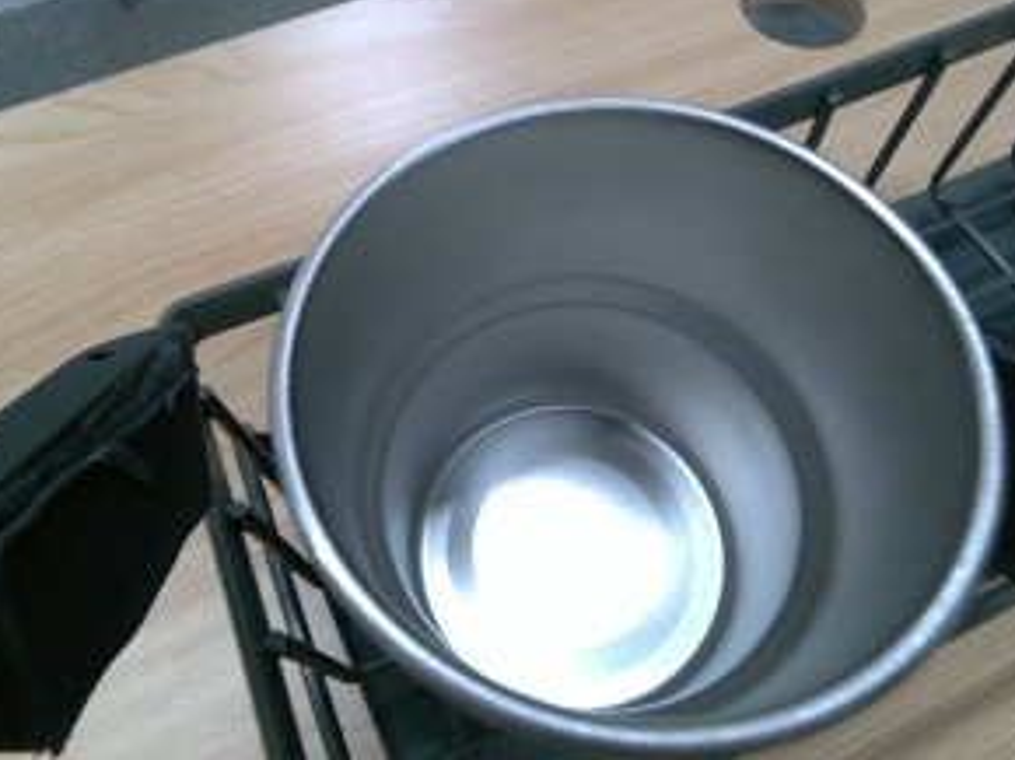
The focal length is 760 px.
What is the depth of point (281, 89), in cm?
28.9
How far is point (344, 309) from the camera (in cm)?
8.4
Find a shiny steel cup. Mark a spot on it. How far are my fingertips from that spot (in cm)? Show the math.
Where the fingertips would meet: at (561, 353), depth: about 11.2 cm
Shiny steel cup: at (603, 471), depth: about 13.1 cm
Forward = object depth - fingertip depth = 13.1 - 11.2 = 1.9 cm
Right of the fingertips: about 0.9 cm
Down from the fingertips: about 2.1 cm
Straight-line distance = sqrt(forward^2 + right^2 + down^2) = sqrt(1.9^2 + 0.9^2 + 2.1^2) = 3.0 cm
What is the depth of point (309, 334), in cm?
7.6
